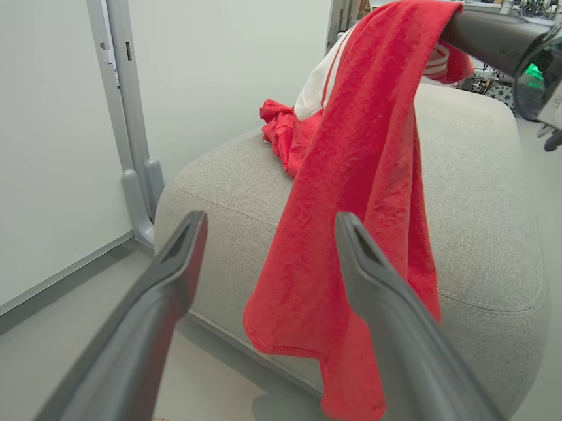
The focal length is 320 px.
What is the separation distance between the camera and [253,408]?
20.52 inches

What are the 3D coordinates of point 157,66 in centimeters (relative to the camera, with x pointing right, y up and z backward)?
(-28.1, 33.2, -72.0)

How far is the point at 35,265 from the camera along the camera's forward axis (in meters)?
0.608

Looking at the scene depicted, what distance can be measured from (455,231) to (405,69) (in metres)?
0.244

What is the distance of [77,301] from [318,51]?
1237 mm

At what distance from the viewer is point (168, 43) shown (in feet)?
2.377

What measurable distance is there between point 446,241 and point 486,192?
153mm

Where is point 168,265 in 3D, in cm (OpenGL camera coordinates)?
(-3.2, -1.6, -8.8)

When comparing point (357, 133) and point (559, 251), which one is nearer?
point (357, 133)

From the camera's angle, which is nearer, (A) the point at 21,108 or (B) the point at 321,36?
(A) the point at 21,108

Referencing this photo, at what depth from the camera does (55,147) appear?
580 mm

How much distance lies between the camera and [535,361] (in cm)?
32.5

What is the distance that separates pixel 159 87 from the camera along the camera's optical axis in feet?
2.440

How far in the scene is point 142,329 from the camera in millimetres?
70

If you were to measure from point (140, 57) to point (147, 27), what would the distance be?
6.4 cm

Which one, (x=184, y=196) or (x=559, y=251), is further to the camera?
(x=559, y=251)

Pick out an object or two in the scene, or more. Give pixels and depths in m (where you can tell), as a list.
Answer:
- hanging clothing (353, 208)
- seat (483, 195): 0.457 m

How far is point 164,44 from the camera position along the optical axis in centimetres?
71.7
